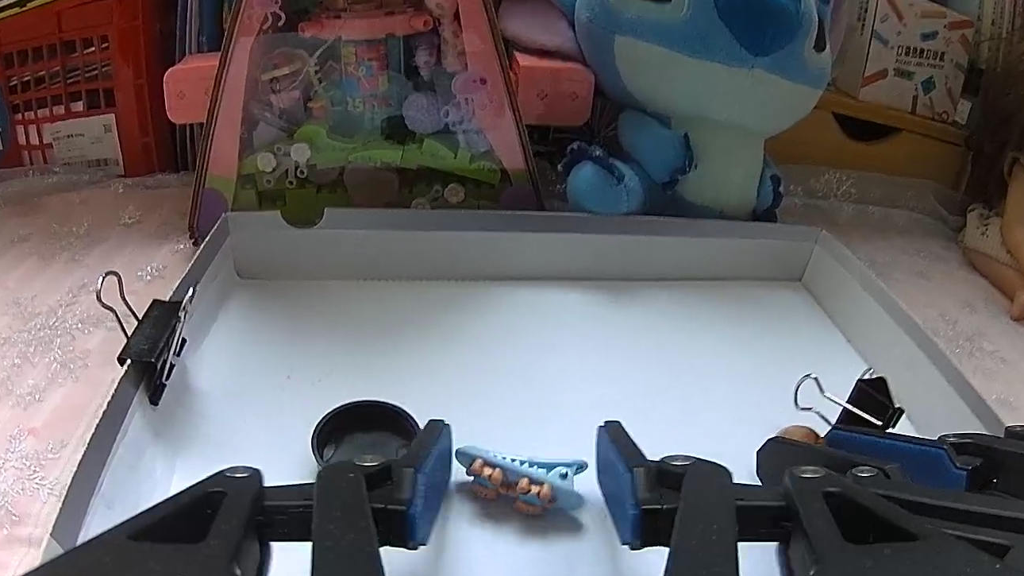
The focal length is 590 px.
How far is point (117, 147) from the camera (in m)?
0.316
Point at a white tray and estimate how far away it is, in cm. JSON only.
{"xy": [525, 330], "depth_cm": 24.4}
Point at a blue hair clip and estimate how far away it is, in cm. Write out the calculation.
Location: (542, 484)
Opposite edges: (467, 476), (576, 489)
Span in pixels = sqrt((576 - 467)^2 + (489 - 476)^2) = 110 px
Physical span ≈ 3.1 cm
Depth = focal length * physical span / span in pixels = 590 * 3.1 / 110 = 16.6 cm
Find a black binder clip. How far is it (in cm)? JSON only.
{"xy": [155, 340], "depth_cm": 16.2}
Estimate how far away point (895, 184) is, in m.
0.402
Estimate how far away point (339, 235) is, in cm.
25.2
